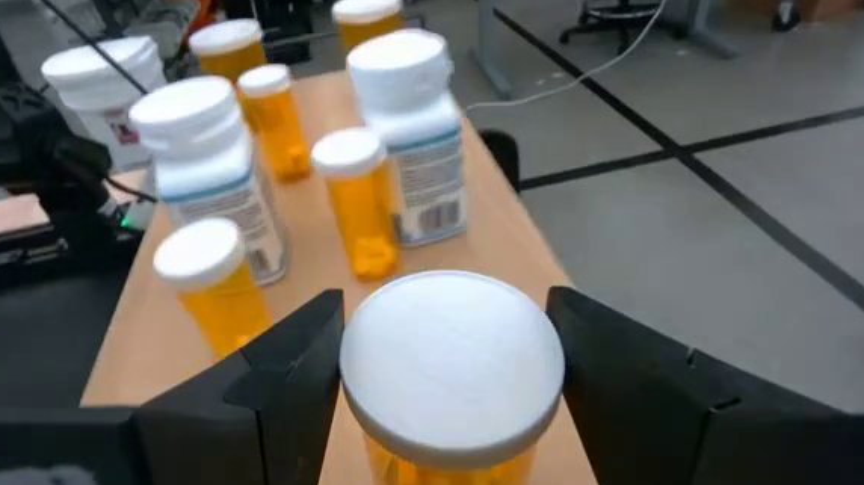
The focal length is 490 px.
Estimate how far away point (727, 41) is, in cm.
258.4
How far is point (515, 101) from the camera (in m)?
2.417
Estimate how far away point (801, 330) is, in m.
1.221
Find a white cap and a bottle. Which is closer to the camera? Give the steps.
White cap: pixel (201, 251), depth ≈ 14.7 cm
Bottle: pixel (399, 67), depth ≈ 18.5 cm
Comparison: 14.7 < 18.5
Answer: white cap
